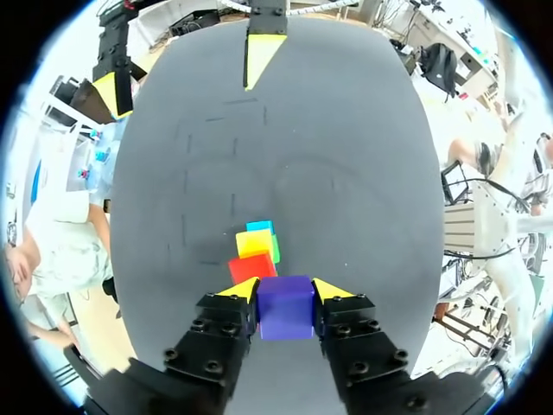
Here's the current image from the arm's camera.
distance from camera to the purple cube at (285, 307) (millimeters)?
89
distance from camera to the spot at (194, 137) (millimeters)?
265
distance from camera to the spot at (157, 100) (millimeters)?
275
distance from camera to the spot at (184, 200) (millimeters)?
256
